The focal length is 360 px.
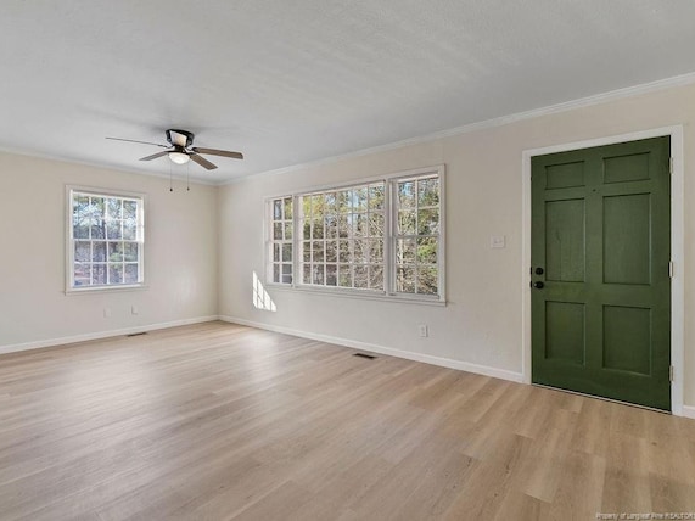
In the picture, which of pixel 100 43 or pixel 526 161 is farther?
pixel 526 161

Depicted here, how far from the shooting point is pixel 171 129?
3.72 m

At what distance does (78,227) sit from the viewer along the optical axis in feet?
16.6

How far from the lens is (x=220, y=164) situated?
5279 mm

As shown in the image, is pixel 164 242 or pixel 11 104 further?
pixel 164 242

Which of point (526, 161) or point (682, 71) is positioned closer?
point (682, 71)

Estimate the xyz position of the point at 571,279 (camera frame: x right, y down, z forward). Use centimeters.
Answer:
(201, 17, 331)

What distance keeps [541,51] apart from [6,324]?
20.7 feet

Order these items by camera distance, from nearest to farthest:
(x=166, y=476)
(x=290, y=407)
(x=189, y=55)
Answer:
(x=166, y=476) → (x=189, y=55) → (x=290, y=407)

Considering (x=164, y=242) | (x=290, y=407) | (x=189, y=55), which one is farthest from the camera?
(x=164, y=242)

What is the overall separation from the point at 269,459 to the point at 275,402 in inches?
33.8

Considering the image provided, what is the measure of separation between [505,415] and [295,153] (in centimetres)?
383

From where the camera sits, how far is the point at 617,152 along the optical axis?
10.1ft

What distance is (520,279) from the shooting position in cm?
356

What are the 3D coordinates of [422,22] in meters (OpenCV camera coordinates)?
(0.44, -1.38, 2.11)

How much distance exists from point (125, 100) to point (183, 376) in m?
2.63

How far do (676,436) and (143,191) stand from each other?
22.3 feet

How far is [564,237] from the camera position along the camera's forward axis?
11.0ft

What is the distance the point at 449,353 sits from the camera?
4.01m

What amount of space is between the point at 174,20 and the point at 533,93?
9.04ft

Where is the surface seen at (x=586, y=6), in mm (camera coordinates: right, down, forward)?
(1299, -1385, 2011)

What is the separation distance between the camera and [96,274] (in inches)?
207

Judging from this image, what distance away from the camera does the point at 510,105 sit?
3328 millimetres
